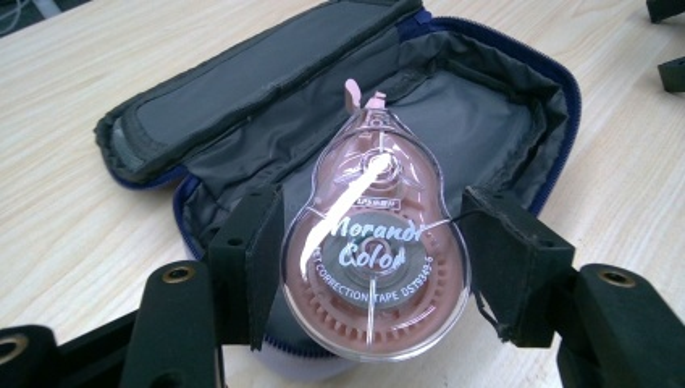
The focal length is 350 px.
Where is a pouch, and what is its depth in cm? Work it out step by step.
Location: (230, 128)
Edge pixels: (101, 151), (577, 87)
Size in pixels = sqrt((577 - 101)^2 + (151 - 87)^2) = 480 px
True size ≈ 26.5 cm
Distance from the camera = focal length * true size / size in pixels = 350 * 26.5 / 480 = 19.3 cm
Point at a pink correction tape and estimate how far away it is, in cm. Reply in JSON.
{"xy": [377, 275], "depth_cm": 7.4}
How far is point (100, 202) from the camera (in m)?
0.21
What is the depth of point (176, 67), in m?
0.28
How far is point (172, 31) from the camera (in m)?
0.30
